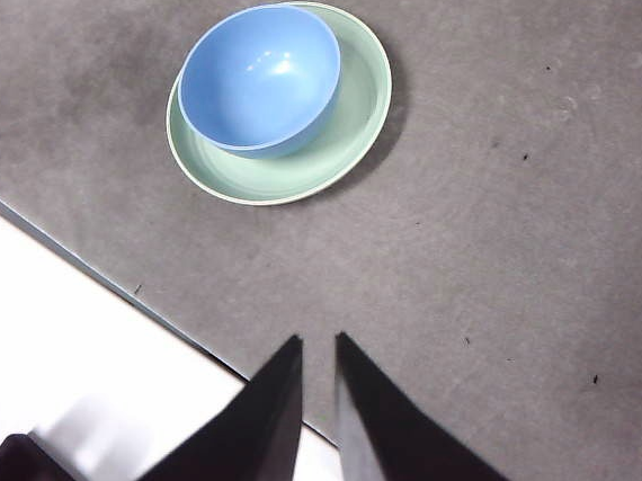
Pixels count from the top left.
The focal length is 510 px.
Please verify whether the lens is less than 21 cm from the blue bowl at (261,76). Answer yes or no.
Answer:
No
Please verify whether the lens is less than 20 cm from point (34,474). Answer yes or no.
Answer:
No
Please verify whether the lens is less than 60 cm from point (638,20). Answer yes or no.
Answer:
Yes
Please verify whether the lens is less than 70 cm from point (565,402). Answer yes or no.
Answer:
Yes
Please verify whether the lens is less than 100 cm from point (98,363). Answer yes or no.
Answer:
Yes
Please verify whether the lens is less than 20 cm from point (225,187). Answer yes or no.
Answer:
No
